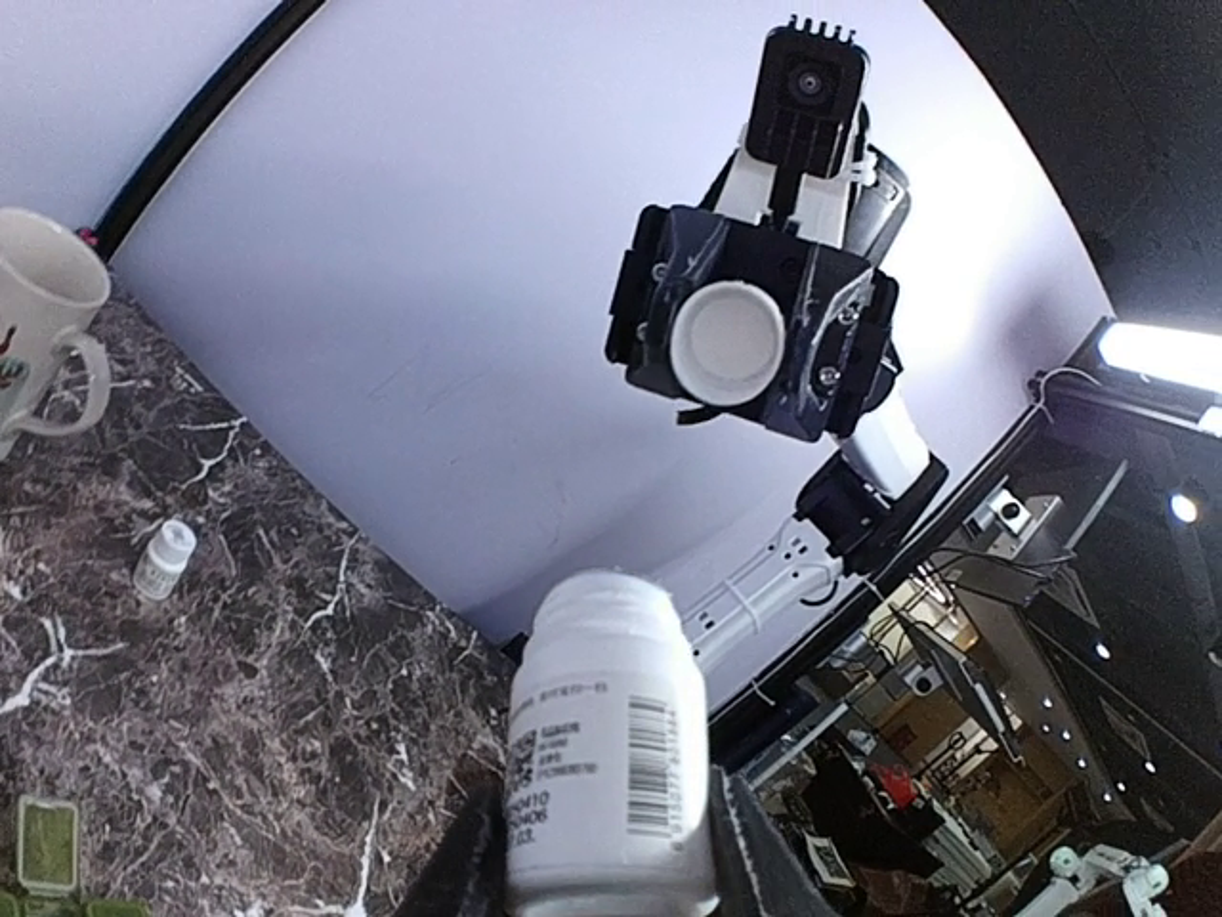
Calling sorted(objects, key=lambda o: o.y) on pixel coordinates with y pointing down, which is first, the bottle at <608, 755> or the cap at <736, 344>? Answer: The cap.
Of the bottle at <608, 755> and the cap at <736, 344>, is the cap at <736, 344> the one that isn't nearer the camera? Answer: Yes.
